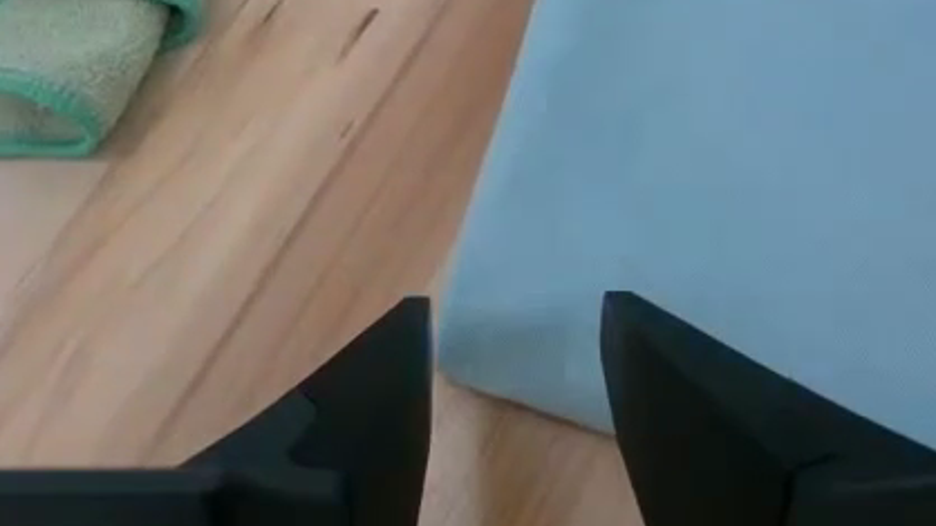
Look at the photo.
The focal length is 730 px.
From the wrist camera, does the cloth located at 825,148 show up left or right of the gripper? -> Right!
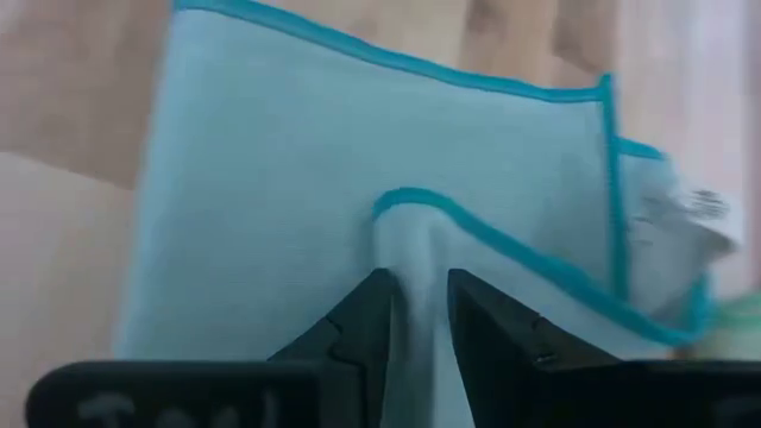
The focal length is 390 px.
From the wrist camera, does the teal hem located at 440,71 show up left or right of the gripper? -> Right!
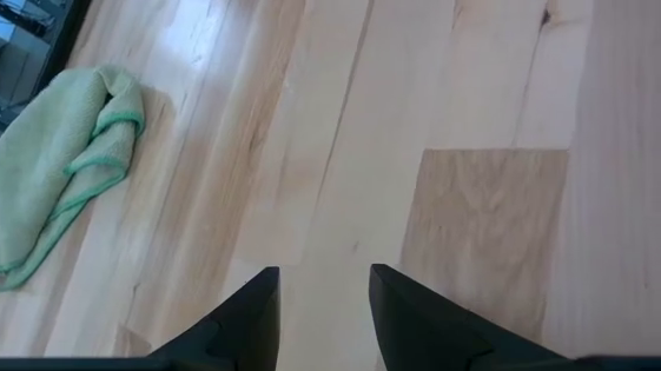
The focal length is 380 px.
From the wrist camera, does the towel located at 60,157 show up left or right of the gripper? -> Left!
